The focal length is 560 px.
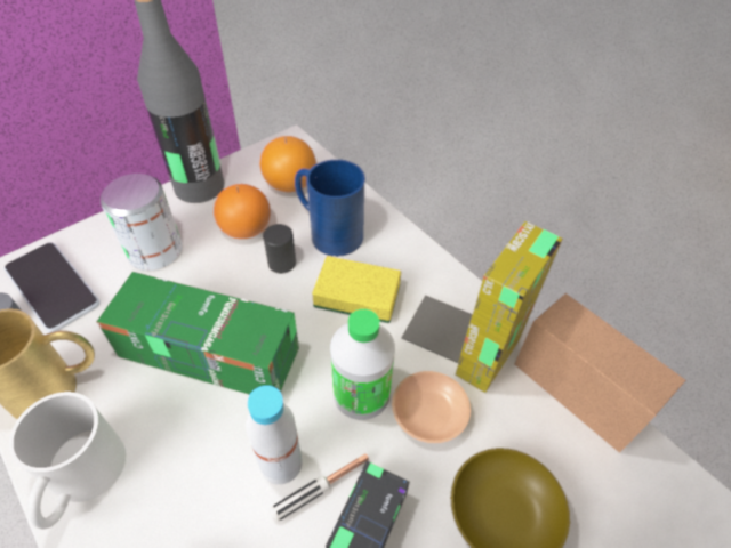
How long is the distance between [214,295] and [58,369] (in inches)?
7.02

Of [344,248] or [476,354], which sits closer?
[476,354]

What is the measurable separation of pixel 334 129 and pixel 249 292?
1725mm

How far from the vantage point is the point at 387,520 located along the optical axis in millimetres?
514

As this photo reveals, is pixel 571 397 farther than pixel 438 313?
No

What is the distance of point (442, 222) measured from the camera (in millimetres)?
1999

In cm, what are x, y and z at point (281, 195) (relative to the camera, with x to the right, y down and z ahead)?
(-12.6, -11.7, 83.6)

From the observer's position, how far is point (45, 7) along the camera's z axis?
835 millimetres

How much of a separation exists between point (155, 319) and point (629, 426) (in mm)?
500

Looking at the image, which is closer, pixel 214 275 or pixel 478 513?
pixel 478 513

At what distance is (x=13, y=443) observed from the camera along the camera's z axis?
1.647 ft

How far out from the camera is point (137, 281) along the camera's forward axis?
0.63 meters

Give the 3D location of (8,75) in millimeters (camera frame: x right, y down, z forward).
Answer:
(-553, -307, 861)

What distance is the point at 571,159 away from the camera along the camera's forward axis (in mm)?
2234

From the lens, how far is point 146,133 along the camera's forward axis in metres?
1.08

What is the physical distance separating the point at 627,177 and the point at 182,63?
193.8 cm

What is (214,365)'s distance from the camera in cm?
59.7
